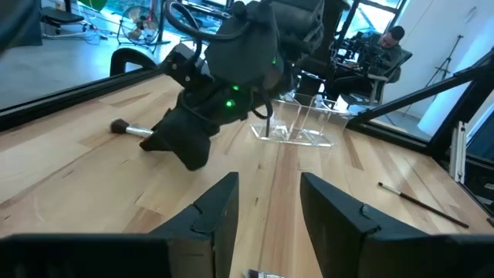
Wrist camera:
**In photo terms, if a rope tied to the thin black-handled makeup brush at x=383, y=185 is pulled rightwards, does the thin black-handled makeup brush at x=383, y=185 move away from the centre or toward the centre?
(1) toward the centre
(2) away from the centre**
(2) away from the centre

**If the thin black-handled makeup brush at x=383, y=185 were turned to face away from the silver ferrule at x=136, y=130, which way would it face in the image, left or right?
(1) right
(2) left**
(1) right

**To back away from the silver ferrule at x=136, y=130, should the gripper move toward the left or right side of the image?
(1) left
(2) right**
(2) right

